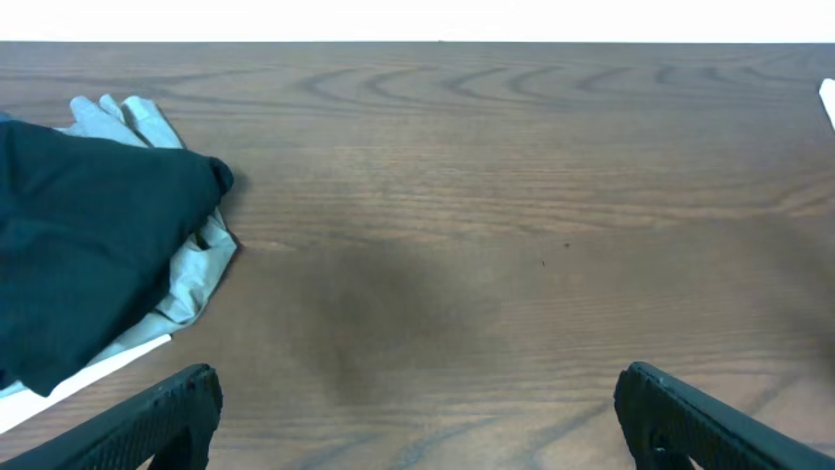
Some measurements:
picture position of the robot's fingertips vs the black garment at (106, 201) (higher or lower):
lower
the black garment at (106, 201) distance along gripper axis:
22.5 centimeters
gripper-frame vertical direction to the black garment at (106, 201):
down
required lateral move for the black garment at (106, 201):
left
